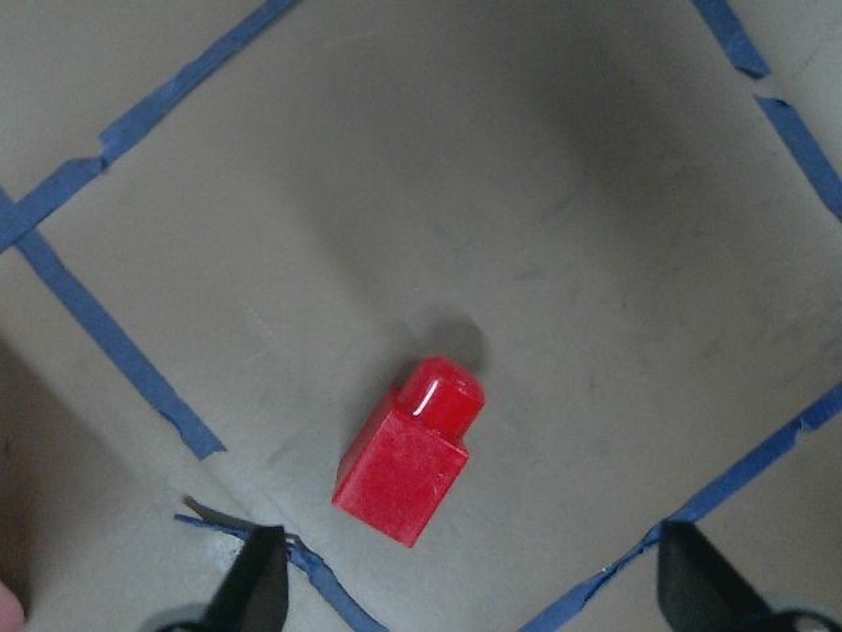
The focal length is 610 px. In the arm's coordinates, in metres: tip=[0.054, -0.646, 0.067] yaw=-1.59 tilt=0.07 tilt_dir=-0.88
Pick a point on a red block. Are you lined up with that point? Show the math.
Red block: pixel (409, 460)
Spot straight below the gripper: (454, 486)
Error right in the picture ~ -0.014 m
Error up in the picture ~ 0.010 m
Picture right, in the arm's axes = (cos(yaw), sin(yaw)) = (cos(-1.59), sin(-1.59)) = (-0.019, -1.000)
Picture up, in the arm's axes = (-sin(yaw), cos(yaw)) = (1.000, -0.019)
Move = error right * picture right + error up * picture up = -0.014 * (-0.019, -1.000) + 0.010 * (1.000, -0.019) = (0.010, 0.014) m
Target = tip + move = (0.054, -0.646) + (0.010, 0.014) = (0.064, -0.632) m
Distance to move = sqrt(0.010**2 + 0.014**2) = 0.017 m
Lined up (within 0.02 m)? 0.017 < 0.02, so yes
